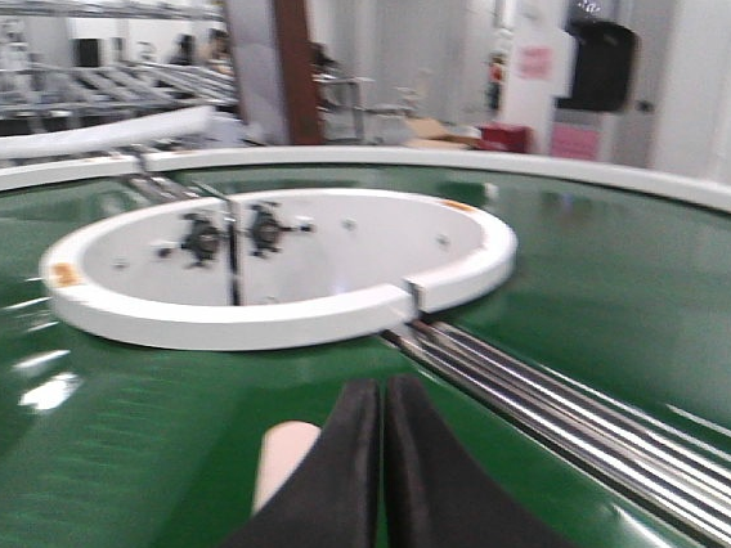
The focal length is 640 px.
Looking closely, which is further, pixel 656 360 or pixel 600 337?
pixel 600 337

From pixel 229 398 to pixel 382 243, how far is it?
62.7 centimetres

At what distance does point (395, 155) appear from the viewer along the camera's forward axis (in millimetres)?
1686

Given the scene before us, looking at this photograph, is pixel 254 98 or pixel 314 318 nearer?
pixel 314 318

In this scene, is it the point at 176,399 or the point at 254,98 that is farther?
the point at 254,98

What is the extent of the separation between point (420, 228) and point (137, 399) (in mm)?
646

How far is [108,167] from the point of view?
1.488m

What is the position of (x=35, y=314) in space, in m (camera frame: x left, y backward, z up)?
(0.380, -0.748, -0.047)

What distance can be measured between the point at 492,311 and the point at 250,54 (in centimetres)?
173.0

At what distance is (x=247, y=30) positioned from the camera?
213.5 centimetres

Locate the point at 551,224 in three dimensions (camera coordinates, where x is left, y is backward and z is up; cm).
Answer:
(-32.9, -112.0, 8.8)

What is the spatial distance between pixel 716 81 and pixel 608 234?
2627 millimetres

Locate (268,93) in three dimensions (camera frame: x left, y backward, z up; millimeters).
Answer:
(327, -2154, 613)

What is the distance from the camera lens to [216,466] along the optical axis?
482mm

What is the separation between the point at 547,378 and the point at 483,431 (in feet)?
0.378

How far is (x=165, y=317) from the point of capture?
0.647 metres

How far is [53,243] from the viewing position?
1.009 meters

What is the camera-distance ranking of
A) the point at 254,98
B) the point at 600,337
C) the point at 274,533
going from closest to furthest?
the point at 274,533 < the point at 600,337 < the point at 254,98

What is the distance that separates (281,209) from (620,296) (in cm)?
61.8

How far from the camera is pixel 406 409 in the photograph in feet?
0.348

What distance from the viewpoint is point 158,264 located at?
103.0 centimetres

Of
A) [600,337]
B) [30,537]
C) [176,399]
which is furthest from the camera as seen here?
[600,337]

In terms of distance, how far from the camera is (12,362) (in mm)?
638
